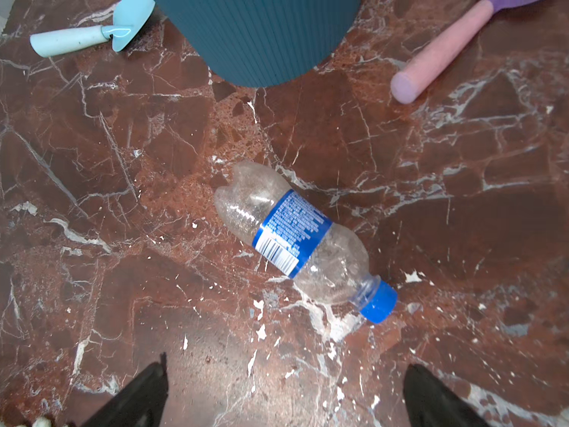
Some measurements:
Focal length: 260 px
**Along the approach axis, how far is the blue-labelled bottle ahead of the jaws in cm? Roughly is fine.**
10 centimeters.

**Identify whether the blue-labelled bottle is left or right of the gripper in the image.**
Right.

